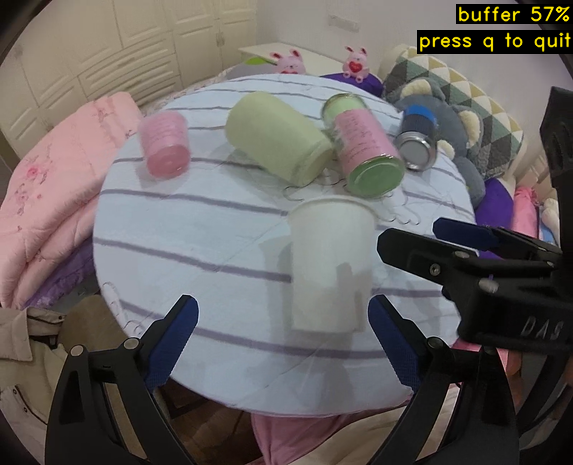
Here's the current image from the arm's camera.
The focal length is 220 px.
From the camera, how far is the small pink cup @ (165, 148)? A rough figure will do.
0.20 m.
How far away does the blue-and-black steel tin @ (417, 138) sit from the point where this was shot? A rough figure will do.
0.22 m.
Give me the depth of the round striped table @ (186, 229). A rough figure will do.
0.21 m.
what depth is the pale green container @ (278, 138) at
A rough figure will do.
0.20 m.
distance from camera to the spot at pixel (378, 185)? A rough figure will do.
0.22 m.
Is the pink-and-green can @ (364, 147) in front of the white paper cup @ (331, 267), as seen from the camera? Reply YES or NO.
NO.
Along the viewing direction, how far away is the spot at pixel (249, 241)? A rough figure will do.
0.20 m.
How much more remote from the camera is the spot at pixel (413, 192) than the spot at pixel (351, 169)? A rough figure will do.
0.04 m.
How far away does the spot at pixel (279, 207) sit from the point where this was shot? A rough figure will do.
0.22 m.
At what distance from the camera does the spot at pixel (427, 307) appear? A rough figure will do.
0.17 m.
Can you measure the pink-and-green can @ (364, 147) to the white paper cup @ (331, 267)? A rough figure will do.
0.13 m.
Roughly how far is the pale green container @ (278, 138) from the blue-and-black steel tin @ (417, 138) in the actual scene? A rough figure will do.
0.18 m.
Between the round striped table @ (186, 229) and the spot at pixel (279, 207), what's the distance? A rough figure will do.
0.10 m.
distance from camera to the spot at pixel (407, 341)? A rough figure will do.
0.07 m.
